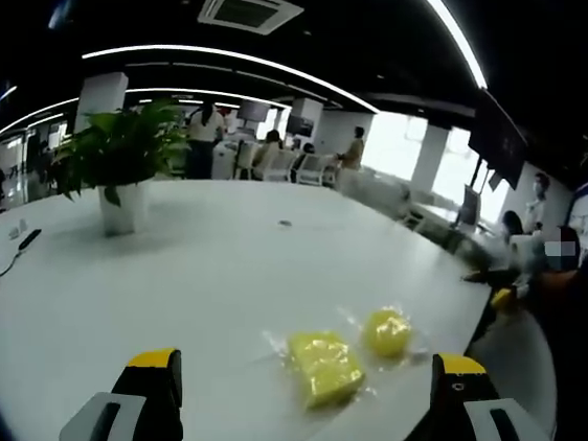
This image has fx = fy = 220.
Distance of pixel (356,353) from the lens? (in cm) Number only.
27.1
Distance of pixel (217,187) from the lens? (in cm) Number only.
93.7
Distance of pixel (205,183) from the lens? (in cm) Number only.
97.6
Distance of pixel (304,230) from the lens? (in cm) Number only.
67.4
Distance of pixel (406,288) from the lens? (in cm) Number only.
47.1
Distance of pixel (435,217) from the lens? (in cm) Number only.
200.6
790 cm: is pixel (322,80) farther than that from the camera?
no
